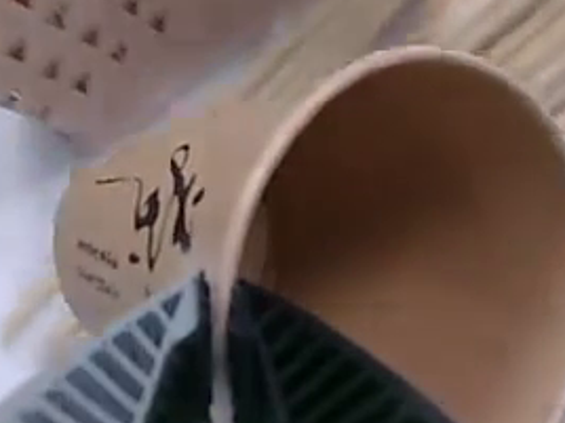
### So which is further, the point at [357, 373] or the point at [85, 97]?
the point at [85, 97]

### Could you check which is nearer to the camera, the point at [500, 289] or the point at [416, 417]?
the point at [416, 417]

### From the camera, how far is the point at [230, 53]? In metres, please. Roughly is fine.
roughly 0.28 meters

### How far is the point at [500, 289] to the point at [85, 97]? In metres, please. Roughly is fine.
roughly 0.15 meters

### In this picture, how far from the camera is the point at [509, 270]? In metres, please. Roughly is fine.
roughly 0.18 meters

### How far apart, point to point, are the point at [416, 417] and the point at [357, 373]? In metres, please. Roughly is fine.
roughly 0.01 meters

